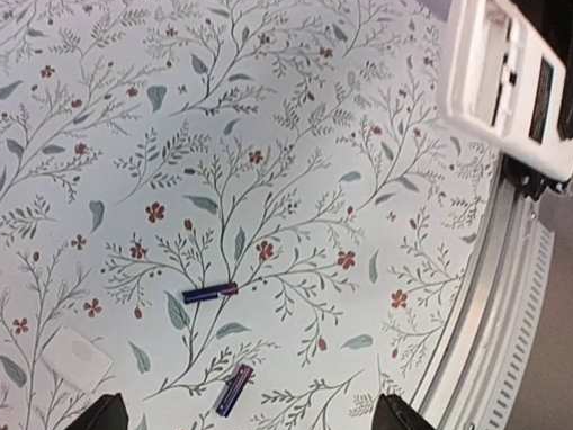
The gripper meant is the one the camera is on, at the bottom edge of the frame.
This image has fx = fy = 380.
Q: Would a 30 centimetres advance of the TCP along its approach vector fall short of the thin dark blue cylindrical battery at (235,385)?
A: no
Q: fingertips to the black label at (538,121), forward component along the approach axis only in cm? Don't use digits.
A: seven centimetres
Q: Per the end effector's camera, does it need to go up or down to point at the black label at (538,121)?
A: up
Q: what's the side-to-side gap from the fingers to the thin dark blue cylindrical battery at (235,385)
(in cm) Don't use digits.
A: one centimetre to the left
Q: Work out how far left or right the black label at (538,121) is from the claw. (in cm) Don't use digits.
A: twelve centimetres to the right
